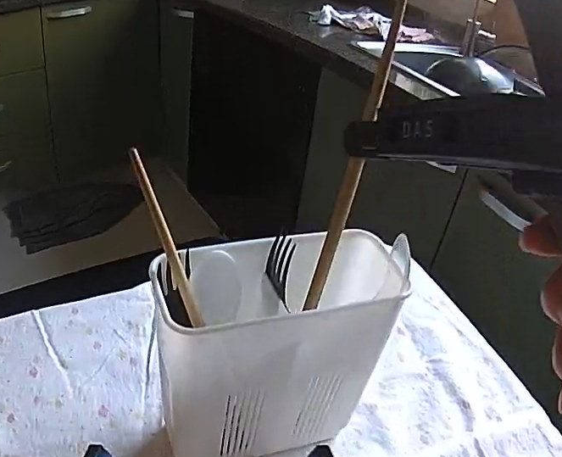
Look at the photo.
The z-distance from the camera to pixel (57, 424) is 35.4 centimeters.
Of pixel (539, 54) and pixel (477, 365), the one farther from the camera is pixel (477, 365).
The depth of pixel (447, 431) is 40.3 centimeters.
